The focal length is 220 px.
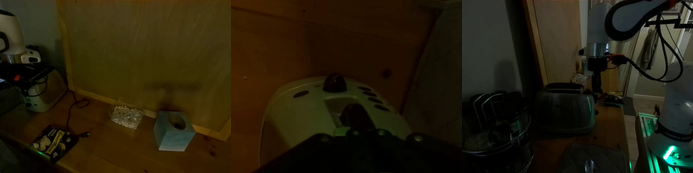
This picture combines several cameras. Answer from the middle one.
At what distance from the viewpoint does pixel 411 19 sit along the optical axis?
0.313 m

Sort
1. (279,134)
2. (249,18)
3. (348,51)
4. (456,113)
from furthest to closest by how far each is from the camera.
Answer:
(456,113) → (348,51) → (249,18) → (279,134)

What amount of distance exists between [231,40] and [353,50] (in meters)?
0.152

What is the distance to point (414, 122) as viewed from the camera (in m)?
0.364

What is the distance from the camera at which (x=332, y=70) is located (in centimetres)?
30.3

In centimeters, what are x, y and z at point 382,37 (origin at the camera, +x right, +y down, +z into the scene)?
(4.7, -6.5, 31.0)

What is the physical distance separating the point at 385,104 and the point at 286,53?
138 millimetres

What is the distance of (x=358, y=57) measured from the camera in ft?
1.012

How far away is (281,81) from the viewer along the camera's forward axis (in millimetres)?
286

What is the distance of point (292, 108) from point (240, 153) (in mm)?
148

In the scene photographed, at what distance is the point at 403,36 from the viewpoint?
0.318m

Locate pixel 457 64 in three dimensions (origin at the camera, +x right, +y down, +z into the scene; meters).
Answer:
(0.157, -0.032, 0.347)

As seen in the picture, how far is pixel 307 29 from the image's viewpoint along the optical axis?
277mm

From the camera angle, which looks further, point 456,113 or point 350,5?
point 456,113

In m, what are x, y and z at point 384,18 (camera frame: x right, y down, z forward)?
(0.048, -0.088, 0.302)

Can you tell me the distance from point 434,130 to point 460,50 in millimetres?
130

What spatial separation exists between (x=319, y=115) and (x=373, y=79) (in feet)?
0.485

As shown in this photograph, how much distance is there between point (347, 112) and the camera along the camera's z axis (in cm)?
16.6

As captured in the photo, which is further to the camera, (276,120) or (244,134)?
(244,134)

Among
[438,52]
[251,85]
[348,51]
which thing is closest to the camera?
[251,85]

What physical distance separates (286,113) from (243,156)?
14.5 centimetres

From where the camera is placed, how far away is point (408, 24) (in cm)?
31.4
